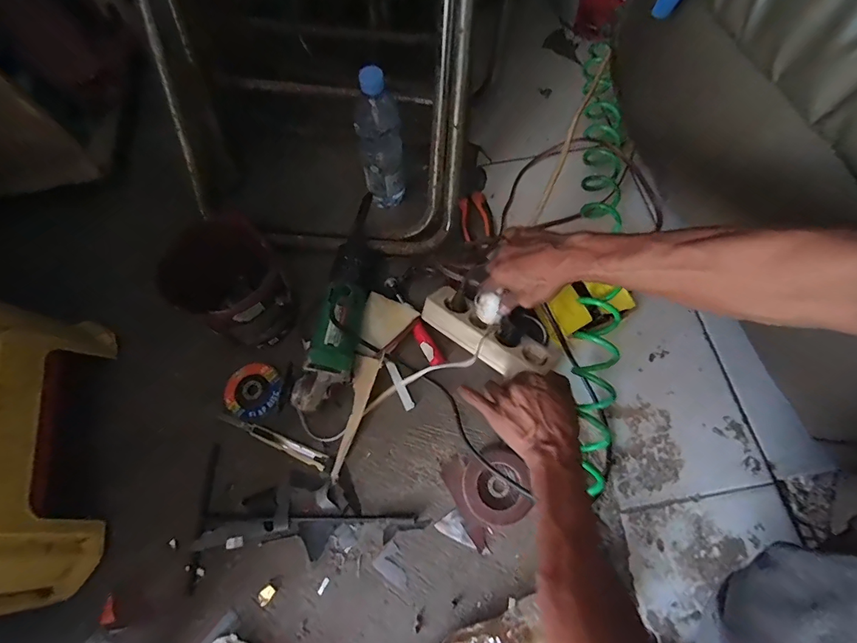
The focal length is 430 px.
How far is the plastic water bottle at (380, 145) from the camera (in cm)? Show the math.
Opposite edges: (372, 64), (384, 207)
Actual size across the line of sight ≈ 22.1 cm
Size in the image = sqrt((384 - 372)^2 + (207 - 64)^2) = 144 px
Distance = focal length * actual size / size in the image = 430 * 22.1 / 144 = 66.0 cm
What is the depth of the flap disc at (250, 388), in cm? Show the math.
Opposite edges: (223, 391), (283, 391)
Actual size across the line of sight ≈ 8.7 cm
Size in the image = 283 - 223 = 60 px
Distance = focal length * actual size / size in the image = 430 * 8.7 / 60 = 62.3 cm
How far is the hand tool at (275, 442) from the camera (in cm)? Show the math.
Opposite edges: (221, 413), (330, 467)
Actual size across the line of sight ≈ 17.2 cm
Size in the image = sqrt((330 - 221)^2 + (467 - 413)^2) = 122 px
Distance = focal length * actual size / size in the image = 430 * 17.2 / 122 = 60.6 cm
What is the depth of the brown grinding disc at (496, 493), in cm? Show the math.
Opposite edges: (498, 443), (498, 526)
Actual size across the line of sight ≈ 11.0 cm
Size in the image = 526 - 443 = 83 px
Distance = focal length * actual size / size in the image = 430 * 11.0 / 83 = 57.0 cm
